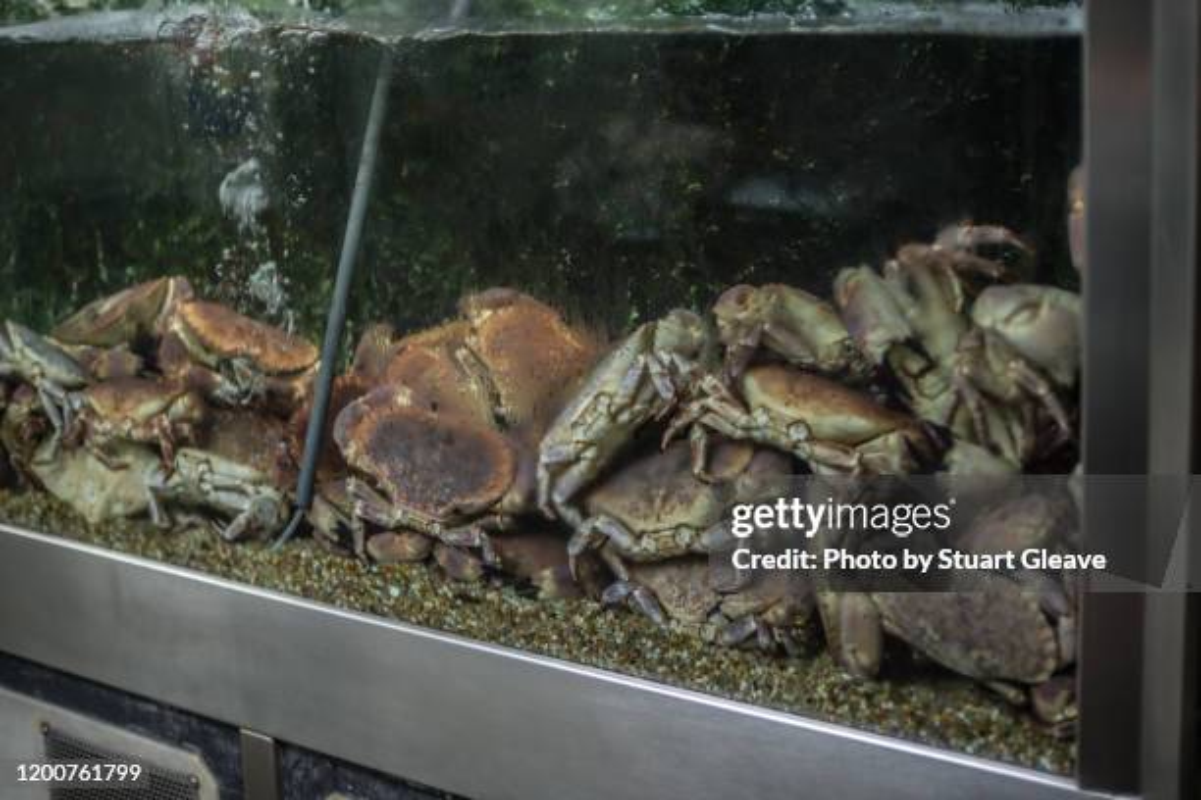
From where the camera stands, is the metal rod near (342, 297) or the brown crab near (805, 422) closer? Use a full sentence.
Looking at the metal rod near (342, 297) and the brown crab near (805, 422), the camera sits closer to the brown crab.
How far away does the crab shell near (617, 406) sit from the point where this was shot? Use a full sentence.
The estimated depth of the crab shell near (617, 406) from the camera is 5.2 feet.
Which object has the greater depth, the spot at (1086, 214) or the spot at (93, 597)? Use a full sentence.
Of the spot at (1086, 214) and the spot at (93, 597), the more distant from the viewpoint is the spot at (93, 597).
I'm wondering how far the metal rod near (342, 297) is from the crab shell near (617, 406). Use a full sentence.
Between the crab shell near (617, 406) and the metal rod near (342, 297), the distance is 1.0 feet.
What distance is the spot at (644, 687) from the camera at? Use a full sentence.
From the viewpoint of this photo, the spot at (644, 687) is 5.3 feet away.
